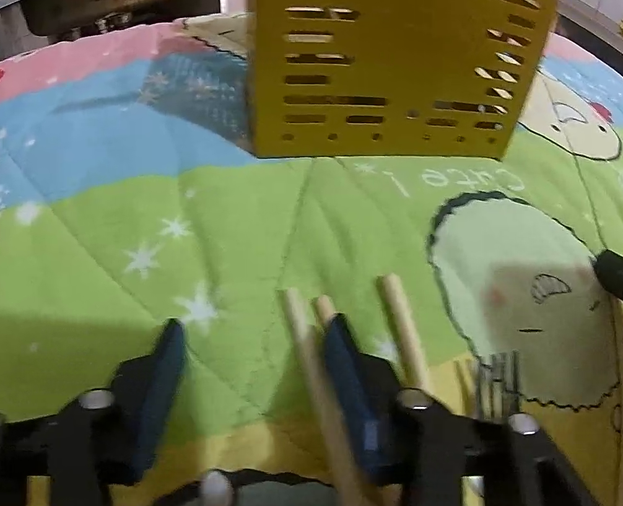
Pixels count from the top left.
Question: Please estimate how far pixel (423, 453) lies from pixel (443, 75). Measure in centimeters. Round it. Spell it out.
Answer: Sixteen centimetres.

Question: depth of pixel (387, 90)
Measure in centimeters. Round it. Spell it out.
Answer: Seventeen centimetres.

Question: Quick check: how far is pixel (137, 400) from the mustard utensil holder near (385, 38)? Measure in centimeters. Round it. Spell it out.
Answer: Sixteen centimetres.

